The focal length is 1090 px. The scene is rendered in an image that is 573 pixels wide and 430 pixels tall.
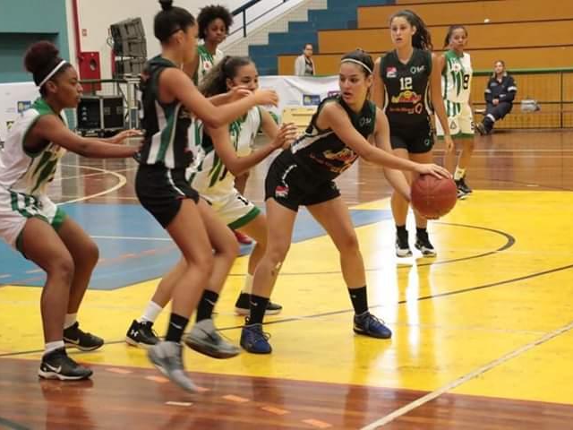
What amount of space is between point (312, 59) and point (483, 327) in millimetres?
20166

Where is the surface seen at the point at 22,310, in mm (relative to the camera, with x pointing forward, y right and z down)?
(7187, -1741, 629)

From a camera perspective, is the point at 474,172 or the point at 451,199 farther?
the point at 474,172

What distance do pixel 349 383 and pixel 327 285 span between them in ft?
8.19

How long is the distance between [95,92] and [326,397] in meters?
22.8

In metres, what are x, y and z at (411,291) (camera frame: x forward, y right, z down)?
(7.41, 0.85, 0.52)

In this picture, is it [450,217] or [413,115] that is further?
[450,217]

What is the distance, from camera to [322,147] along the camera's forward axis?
20.0 feet

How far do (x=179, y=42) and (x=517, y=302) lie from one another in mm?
2963

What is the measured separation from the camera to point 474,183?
14.0m

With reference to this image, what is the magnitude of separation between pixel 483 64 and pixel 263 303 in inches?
754

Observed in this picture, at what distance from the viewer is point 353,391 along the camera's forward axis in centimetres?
511

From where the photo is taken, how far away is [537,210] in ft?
36.5

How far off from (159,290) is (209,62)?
3.63 meters

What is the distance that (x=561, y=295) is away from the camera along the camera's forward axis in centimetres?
711

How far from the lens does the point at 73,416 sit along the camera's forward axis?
190 inches

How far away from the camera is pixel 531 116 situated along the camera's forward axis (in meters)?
23.6

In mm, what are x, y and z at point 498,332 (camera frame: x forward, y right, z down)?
(6171, 1202, 669)

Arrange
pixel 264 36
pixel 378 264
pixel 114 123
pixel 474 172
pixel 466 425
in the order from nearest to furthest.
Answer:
1. pixel 466 425
2. pixel 378 264
3. pixel 474 172
4. pixel 114 123
5. pixel 264 36

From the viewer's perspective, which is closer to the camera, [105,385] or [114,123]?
[105,385]

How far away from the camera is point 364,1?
2773 cm

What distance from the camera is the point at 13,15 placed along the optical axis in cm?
2640

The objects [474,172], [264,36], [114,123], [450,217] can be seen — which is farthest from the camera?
[264,36]
